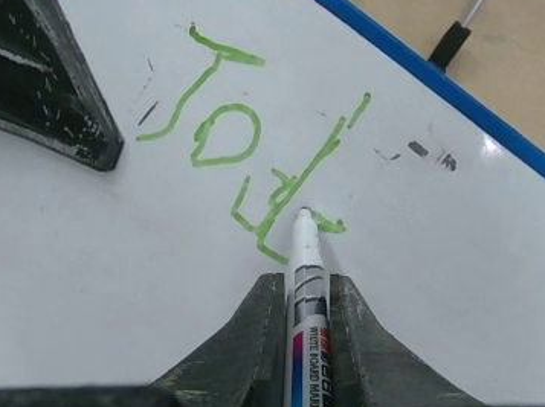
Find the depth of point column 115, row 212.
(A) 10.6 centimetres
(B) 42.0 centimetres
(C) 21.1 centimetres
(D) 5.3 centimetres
C
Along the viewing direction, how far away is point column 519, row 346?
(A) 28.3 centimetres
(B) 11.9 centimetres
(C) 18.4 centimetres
C
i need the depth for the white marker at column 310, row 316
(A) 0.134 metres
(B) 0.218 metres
A
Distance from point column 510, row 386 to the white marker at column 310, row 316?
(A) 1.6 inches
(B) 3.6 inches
B
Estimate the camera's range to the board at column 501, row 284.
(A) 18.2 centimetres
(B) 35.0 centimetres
A
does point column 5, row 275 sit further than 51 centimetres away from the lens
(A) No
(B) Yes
A
